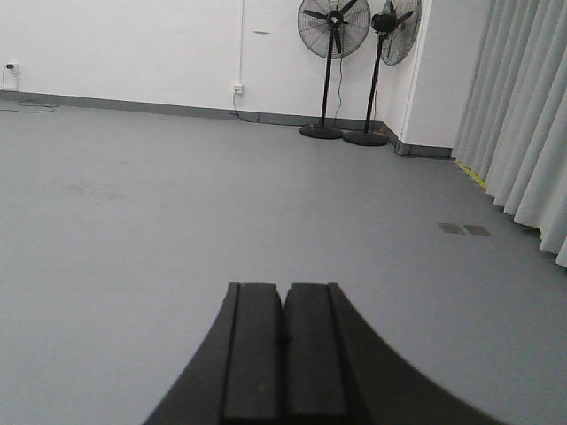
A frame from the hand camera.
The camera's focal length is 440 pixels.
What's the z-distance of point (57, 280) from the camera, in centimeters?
162.6 cm

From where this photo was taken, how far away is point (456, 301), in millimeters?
1705 mm

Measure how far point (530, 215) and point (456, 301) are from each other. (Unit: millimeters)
850 mm

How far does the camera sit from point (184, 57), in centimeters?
390.7 cm

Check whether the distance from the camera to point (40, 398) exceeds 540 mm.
yes

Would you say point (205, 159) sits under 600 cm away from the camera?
yes

